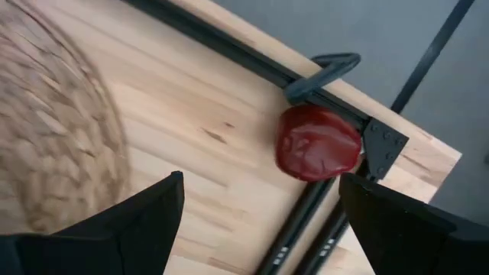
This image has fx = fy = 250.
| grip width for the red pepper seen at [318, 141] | 8.3 cm |
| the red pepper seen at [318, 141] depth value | 23.6 cm |
